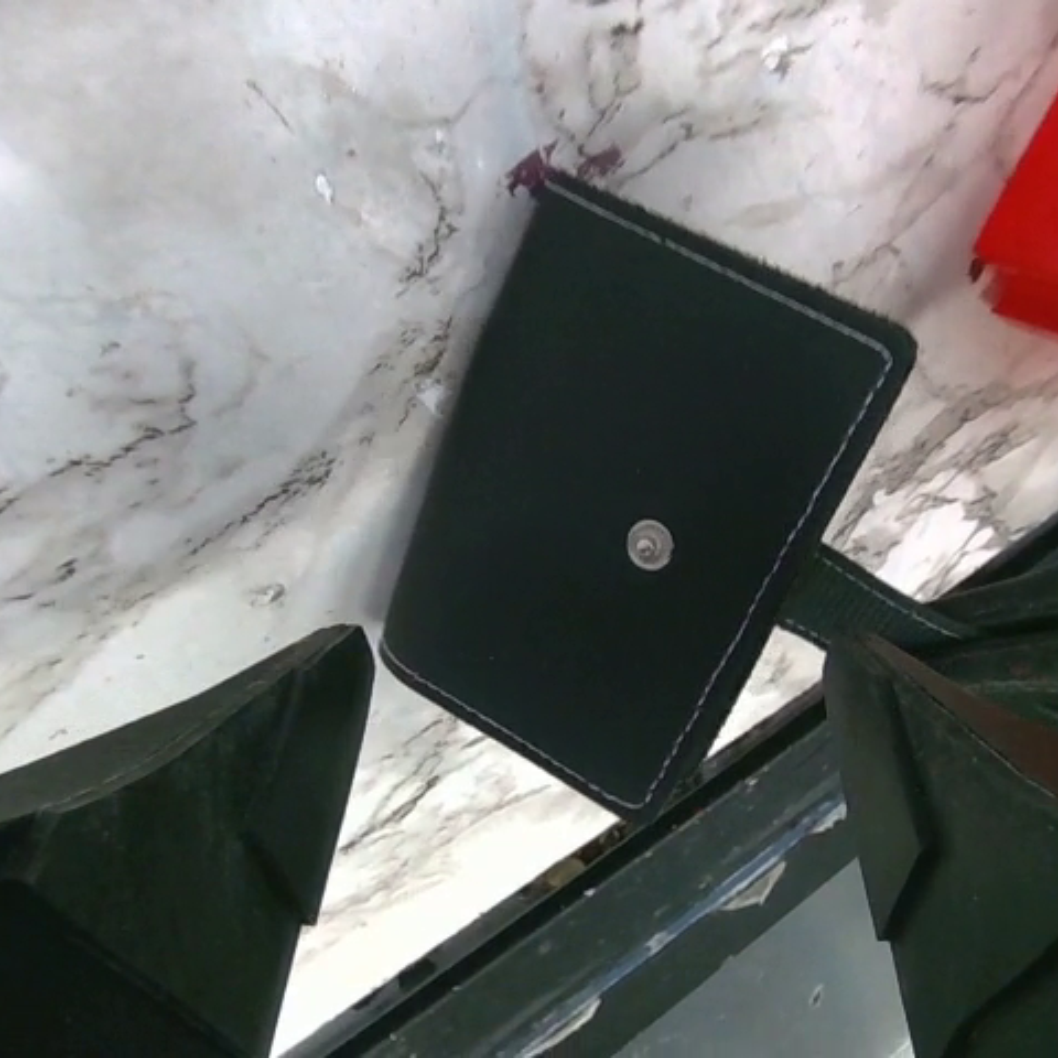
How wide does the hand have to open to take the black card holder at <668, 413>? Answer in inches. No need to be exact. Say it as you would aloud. three inches
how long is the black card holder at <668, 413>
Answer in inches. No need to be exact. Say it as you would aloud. four inches
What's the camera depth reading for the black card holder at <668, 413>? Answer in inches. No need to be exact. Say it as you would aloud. six inches
